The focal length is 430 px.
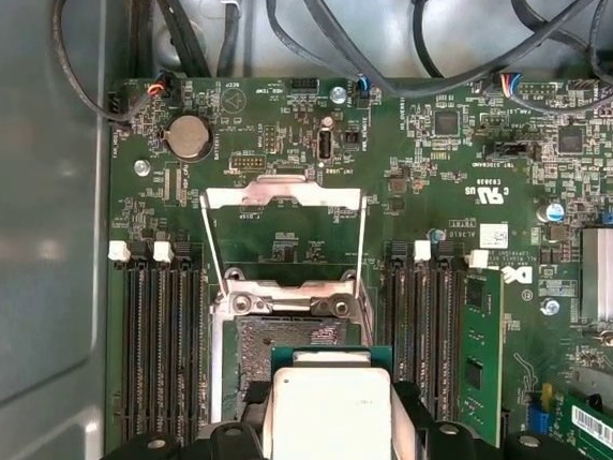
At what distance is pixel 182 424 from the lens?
0.661 feet

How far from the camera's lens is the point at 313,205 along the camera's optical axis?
20.0 cm

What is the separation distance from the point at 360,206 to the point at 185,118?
9.2 centimetres

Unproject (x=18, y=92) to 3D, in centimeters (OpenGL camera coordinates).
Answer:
(-10.2, 4.9, -15.0)

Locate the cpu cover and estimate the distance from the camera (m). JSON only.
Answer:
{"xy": [284, 195], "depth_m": 0.202}

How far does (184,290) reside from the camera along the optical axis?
20.2 cm

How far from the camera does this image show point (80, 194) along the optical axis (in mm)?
188

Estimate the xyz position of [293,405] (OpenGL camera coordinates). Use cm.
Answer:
(-0.5, -6.2, -14.9)

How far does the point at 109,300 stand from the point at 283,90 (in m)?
0.131

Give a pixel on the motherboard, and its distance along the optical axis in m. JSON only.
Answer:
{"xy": [450, 184], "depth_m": 0.200}

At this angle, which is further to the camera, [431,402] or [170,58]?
[170,58]

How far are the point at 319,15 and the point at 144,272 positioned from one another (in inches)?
5.33

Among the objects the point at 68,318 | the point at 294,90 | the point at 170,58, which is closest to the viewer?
the point at 68,318

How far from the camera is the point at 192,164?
0.206 metres

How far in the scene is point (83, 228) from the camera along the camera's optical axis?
191 millimetres

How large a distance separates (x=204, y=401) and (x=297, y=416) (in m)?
0.072

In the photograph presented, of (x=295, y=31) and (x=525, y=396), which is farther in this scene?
(x=295, y=31)

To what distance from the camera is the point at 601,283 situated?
184mm

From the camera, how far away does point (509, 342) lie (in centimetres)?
19.7
